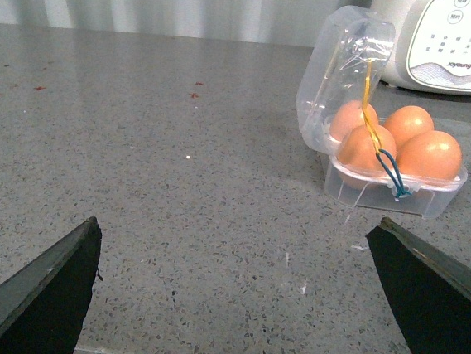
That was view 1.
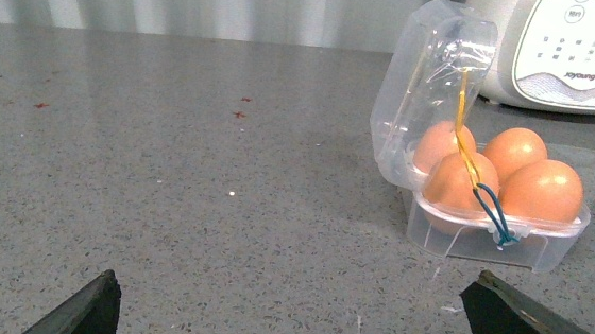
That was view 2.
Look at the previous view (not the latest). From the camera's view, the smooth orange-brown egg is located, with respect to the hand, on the right.
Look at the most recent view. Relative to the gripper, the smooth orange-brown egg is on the right.
